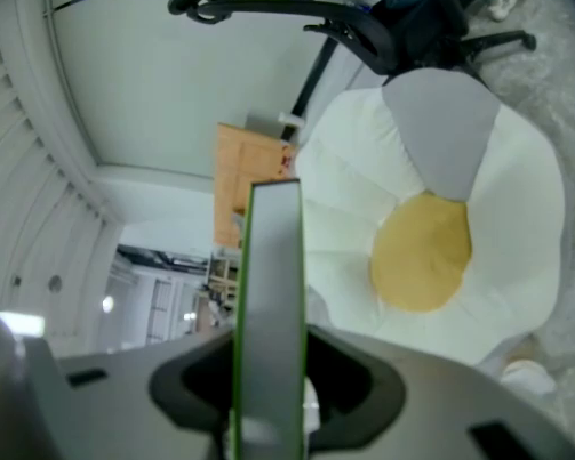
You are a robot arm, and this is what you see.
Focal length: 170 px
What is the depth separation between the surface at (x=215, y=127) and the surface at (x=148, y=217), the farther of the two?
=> 0.69 meters
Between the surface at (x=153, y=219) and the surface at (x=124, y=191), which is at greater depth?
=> the surface at (x=153, y=219)
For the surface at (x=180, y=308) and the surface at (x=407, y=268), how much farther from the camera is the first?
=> 4.89 meters
